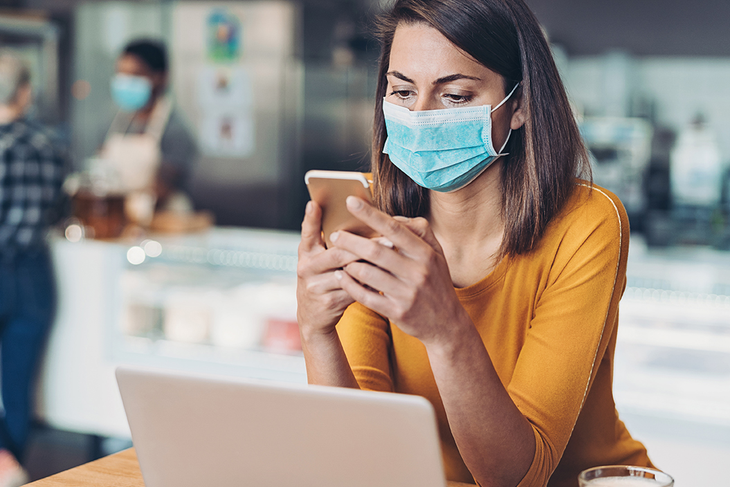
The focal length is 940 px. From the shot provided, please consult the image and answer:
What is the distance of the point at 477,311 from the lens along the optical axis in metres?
1.42

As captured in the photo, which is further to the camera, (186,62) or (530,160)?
(186,62)

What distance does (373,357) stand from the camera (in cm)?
144

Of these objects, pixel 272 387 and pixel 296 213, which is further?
pixel 296 213

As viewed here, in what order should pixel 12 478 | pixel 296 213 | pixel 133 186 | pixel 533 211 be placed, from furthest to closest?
pixel 296 213
pixel 133 186
pixel 12 478
pixel 533 211

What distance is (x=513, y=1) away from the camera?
1377 millimetres

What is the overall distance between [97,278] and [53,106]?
277cm

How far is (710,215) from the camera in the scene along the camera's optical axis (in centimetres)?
494

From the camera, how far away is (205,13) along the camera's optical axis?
5.65m

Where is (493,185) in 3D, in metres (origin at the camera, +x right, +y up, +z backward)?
(0.20, 0.09, -1.48)

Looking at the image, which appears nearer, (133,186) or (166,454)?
(166,454)

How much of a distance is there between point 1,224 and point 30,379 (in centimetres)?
63

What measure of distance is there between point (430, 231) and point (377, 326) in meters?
0.39

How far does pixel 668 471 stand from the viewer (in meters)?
2.62

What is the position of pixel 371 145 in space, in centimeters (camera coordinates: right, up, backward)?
(1, 17, -161)

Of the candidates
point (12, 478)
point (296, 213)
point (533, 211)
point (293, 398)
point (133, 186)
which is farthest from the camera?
point (296, 213)

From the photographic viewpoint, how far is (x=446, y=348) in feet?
3.61

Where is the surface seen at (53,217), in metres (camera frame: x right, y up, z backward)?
(-1.25, 0.10, -3.79)

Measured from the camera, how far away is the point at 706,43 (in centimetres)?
493

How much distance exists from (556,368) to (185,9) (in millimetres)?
4924

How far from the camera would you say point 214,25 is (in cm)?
564

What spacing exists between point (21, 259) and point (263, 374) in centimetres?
108

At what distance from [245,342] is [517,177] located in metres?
2.19
